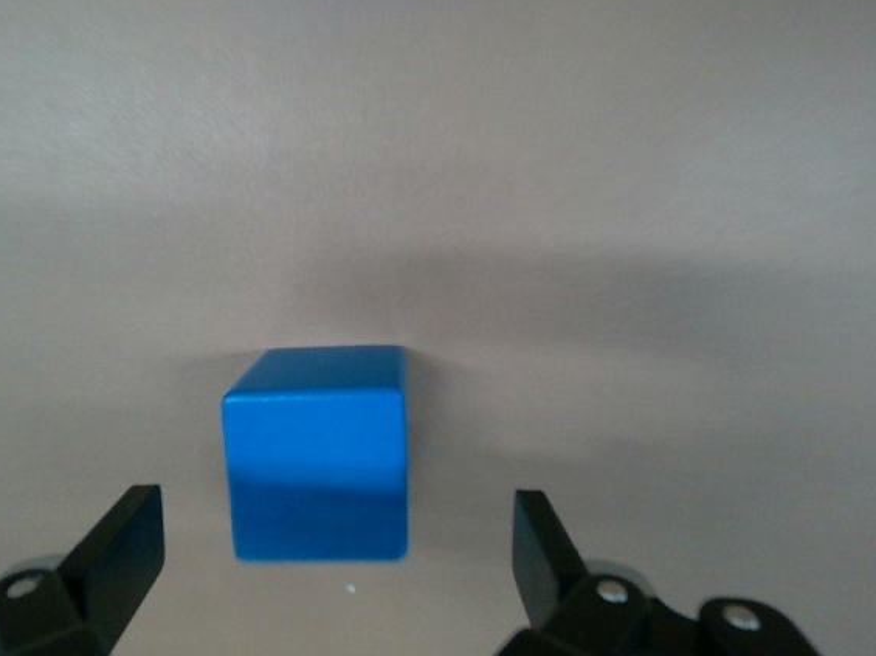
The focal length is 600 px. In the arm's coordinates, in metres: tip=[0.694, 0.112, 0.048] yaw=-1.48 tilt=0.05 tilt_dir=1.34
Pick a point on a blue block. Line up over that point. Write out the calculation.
Blue block: pixel (318, 453)
Spot straight below the gripper: (344, 504)
Offset right in the picture ≈ -0.006 m
Offset up in the picture ≈ 0.016 m
Picture right, in the arm's axes = (cos(yaw), sin(yaw)) = (cos(-1.48), sin(-1.48)) = (0.091, -0.996)
Picture up, in the arm's axes = (-sin(yaw), cos(yaw)) = (0.996, 0.091)
Move = offset right × picture right + offset up × picture up = -0.006 × (0.091, -0.996) + 0.016 × (0.996, 0.091) = (0.015, 0.007) m
Target = tip + move = (0.694, 0.112) + (0.015, 0.007) = (0.709, 0.119) m
Distance to move = √(0.015² + 0.007²) = 0.017 m
Lined up before the move (within 0.02 m)? 0.017 < 0.02, so yes
